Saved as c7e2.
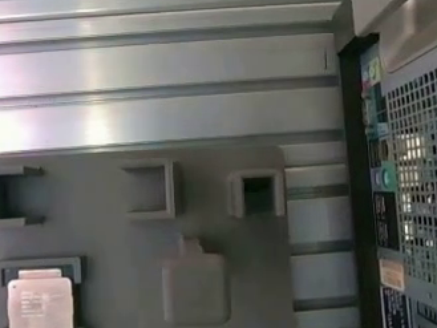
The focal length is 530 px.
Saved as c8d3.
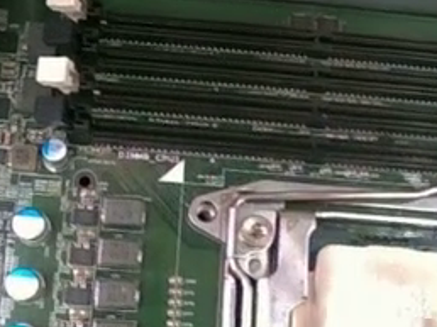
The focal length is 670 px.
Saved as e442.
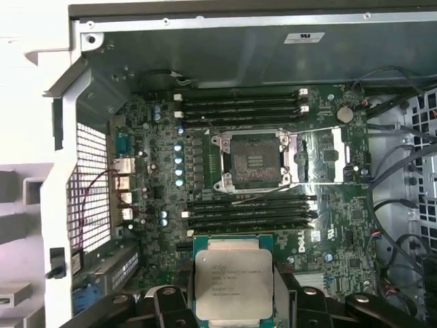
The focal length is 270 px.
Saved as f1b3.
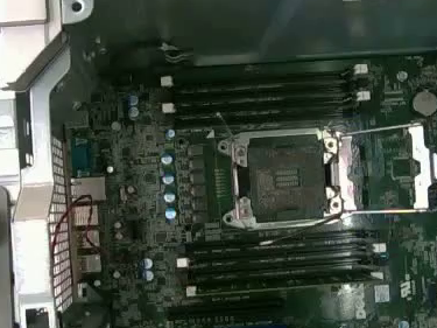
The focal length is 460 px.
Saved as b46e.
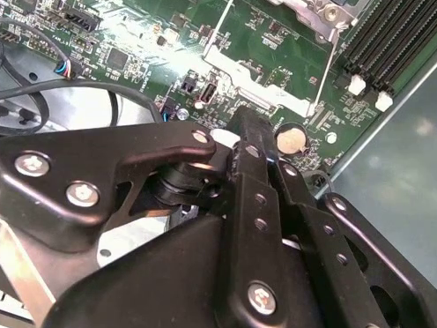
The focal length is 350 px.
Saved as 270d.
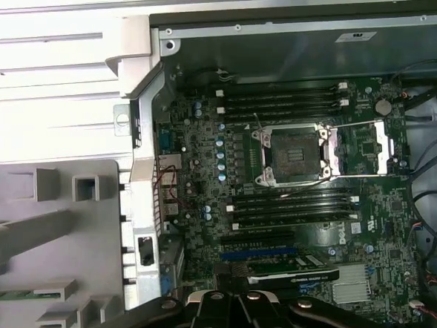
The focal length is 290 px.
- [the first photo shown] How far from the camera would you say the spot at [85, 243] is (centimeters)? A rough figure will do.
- 36 cm.
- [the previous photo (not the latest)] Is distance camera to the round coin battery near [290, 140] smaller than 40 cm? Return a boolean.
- True
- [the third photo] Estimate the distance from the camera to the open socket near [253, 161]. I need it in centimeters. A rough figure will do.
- 33 cm.
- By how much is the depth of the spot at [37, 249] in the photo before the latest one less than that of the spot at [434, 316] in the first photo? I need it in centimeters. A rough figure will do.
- 22 cm.
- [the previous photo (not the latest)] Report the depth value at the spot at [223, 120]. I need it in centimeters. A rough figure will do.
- 23 cm.
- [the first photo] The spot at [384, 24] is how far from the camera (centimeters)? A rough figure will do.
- 32 cm.
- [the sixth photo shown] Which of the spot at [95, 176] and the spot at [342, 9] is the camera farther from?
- The spot at [95, 176].
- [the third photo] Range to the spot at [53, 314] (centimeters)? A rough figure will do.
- 17 cm.
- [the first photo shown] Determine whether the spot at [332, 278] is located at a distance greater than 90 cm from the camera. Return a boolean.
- False
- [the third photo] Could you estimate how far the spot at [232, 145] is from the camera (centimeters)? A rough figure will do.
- 33 cm.
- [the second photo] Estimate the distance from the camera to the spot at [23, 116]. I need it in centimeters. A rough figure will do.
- 18 cm.
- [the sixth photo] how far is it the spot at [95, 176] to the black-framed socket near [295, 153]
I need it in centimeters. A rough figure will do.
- 23 cm.
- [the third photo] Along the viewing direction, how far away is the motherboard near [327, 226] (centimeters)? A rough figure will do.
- 33 cm.
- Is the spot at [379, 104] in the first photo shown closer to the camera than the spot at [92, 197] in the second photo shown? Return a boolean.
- False
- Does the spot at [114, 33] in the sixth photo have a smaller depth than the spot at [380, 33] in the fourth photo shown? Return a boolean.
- True
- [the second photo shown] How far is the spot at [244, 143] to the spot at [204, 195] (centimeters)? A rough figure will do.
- 2 cm.
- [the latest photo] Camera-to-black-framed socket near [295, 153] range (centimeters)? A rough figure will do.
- 36 cm.
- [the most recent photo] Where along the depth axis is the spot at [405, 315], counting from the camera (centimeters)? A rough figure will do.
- 36 cm.
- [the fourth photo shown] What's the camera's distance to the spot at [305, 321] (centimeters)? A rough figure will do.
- 36 cm.
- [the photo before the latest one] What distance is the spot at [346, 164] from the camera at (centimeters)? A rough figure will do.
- 24 cm.
